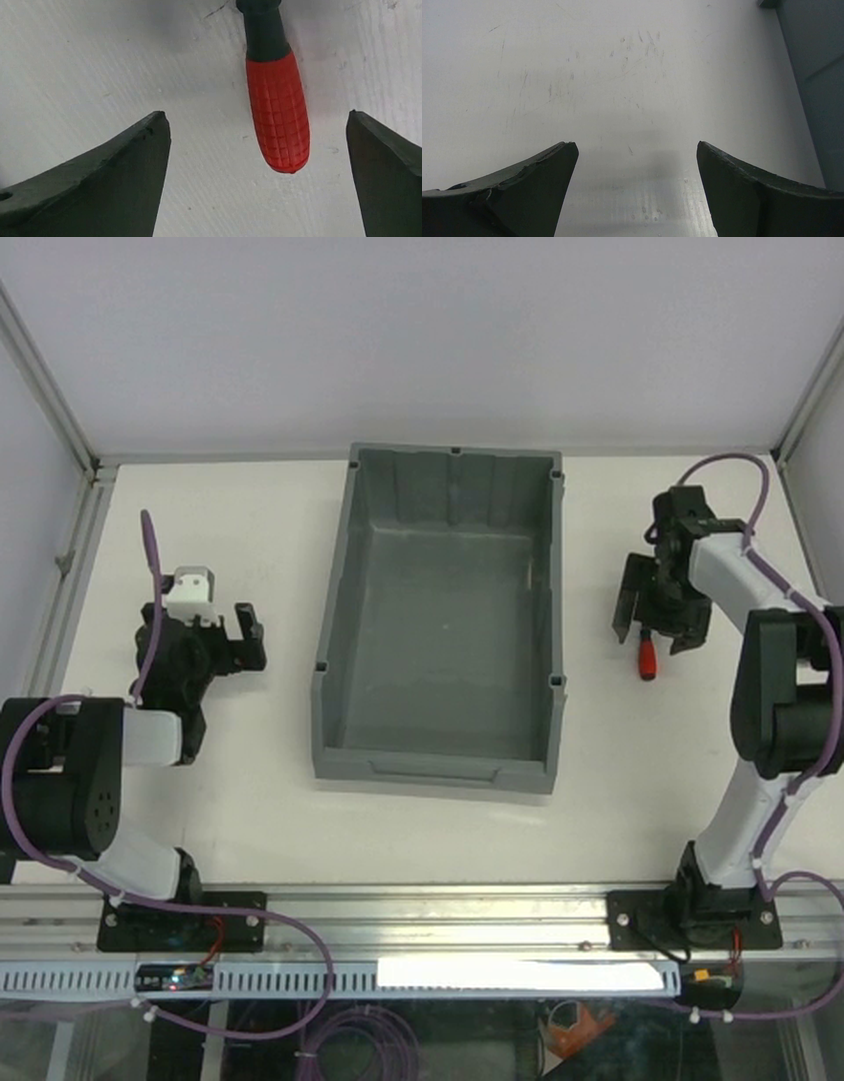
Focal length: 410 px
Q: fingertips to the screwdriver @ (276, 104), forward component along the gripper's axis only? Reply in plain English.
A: Approx. 0.8 cm.
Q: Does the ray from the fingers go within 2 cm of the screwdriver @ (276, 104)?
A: yep
